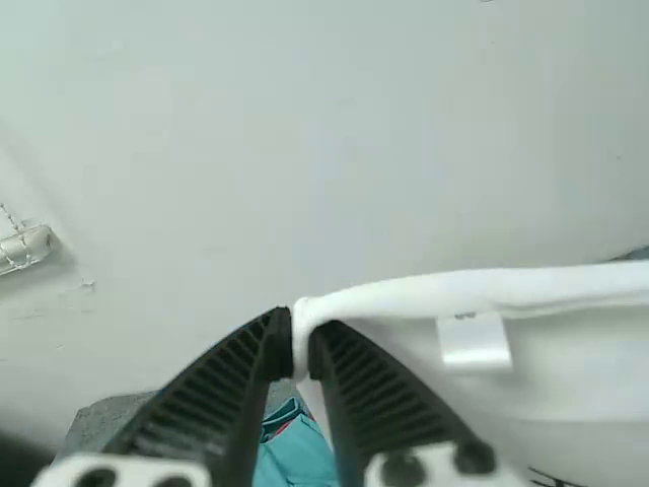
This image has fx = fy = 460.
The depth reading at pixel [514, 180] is 18 inches.
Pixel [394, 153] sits 17 inches from the camera.
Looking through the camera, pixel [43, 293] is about 19 inches away.
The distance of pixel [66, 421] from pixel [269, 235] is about 15 inches.
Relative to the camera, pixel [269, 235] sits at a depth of 18 inches.
